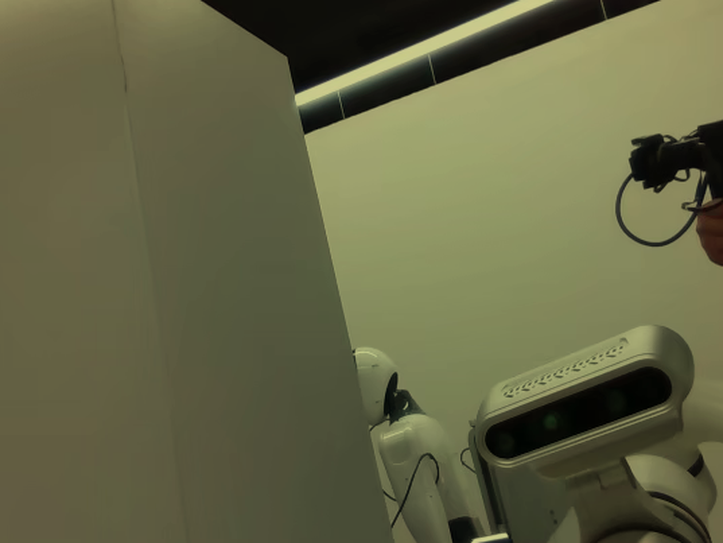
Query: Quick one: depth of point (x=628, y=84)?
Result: Maybe 269 centimetres.
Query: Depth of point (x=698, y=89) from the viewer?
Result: 261 centimetres or so.
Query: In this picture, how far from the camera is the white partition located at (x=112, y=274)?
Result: I'd say 83 centimetres.
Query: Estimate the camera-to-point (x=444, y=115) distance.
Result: It's 295 centimetres away.
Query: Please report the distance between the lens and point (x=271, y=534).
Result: That's 93 centimetres.
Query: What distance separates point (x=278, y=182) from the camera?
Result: The camera is 125 centimetres from point (x=278, y=182).
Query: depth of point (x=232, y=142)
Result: Estimated at 118 centimetres.
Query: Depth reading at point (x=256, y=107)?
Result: Around 129 centimetres.
